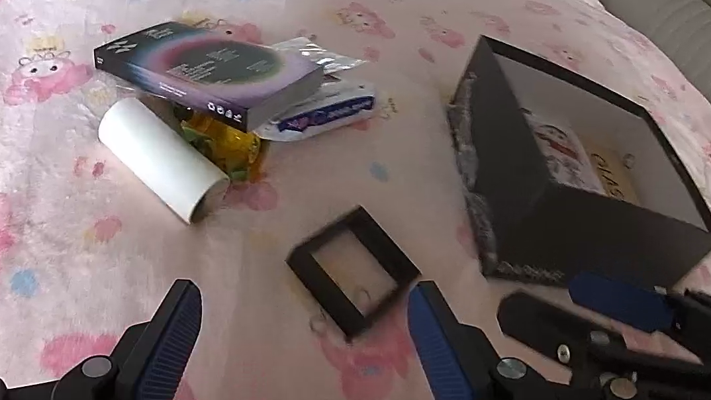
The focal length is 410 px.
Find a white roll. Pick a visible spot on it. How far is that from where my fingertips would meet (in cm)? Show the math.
Where the fingertips would meet: at (301, 288), depth ≈ 13.1 cm
White roll: at (162, 161), depth ≈ 26.1 cm
Forward = object depth - fingertip depth = 26.1 - 13.1 = 13.0 cm
Right of the fingertips ≈ -9.3 cm
Down from the fingertips ≈ -4.9 cm
Straight-line distance = √(forward² + right² + down²) = √(13.0² + (-9.3)² + (-4.9)²) = 16.7 cm
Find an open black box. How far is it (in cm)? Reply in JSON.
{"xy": [579, 176], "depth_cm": 37.5}
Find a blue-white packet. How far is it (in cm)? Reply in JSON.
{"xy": [321, 113], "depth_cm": 32.3}
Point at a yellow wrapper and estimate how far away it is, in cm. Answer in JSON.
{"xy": [225, 146], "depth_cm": 29.6}
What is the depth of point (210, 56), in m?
0.32
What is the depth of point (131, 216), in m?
0.25
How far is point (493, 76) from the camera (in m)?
0.36
